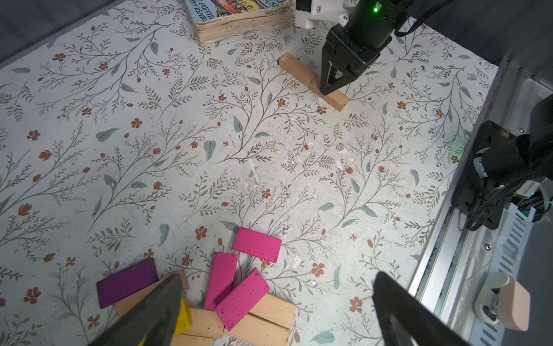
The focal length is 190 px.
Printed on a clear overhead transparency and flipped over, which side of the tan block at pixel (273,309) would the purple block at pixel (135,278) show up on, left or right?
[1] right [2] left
[1]
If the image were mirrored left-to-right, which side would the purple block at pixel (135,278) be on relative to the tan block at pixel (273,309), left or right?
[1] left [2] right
[2]
